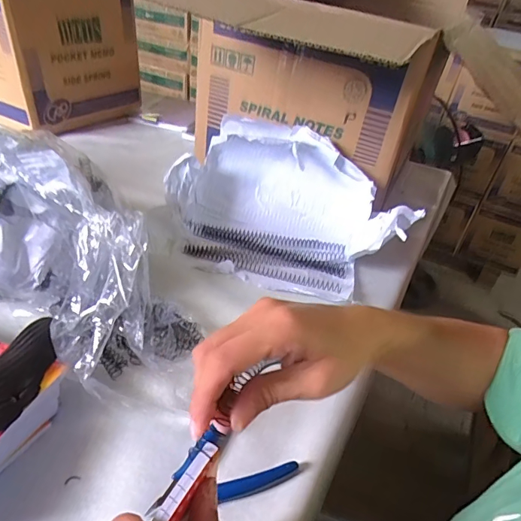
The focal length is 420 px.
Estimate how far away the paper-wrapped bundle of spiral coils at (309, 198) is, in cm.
59.2
